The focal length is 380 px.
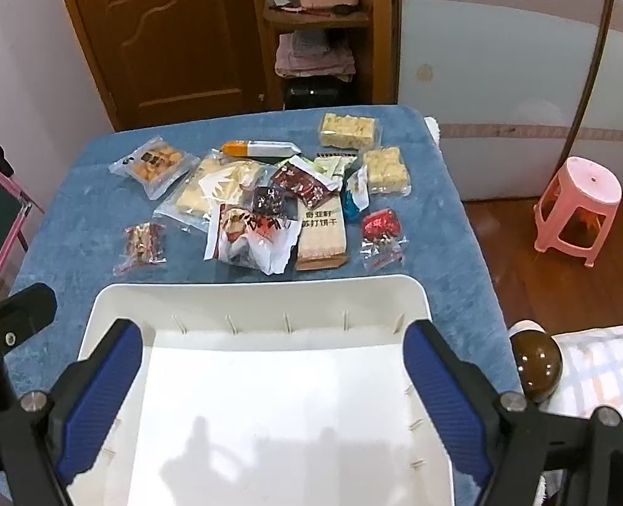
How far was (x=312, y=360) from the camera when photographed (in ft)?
1.221

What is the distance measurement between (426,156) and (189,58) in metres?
1.367

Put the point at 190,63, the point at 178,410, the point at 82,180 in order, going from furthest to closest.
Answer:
the point at 190,63, the point at 82,180, the point at 178,410

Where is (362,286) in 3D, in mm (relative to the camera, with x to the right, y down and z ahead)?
(45, 30, 336)

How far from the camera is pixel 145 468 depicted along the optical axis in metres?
0.301

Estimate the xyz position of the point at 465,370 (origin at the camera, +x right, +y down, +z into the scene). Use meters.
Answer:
(0.043, 0.033, 0.094)

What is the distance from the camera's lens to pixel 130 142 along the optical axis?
629 mm

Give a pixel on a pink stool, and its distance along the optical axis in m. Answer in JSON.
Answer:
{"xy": [578, 203], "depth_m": 1.013}

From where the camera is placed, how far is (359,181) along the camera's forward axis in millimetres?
473

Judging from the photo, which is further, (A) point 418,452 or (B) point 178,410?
(B) point 178,410

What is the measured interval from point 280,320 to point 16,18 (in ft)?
4.756

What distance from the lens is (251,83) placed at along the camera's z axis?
5.251 ft

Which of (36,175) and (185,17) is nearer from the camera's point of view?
(36,175)

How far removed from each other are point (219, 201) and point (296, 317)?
19.8 centimetres

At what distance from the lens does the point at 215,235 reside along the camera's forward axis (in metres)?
0.421

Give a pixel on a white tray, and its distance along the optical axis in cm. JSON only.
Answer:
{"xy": [259, 289], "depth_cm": 33.7}

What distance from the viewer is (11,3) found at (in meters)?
0.797

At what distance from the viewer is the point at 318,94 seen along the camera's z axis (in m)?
1.220

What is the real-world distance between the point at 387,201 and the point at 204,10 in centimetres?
133.9
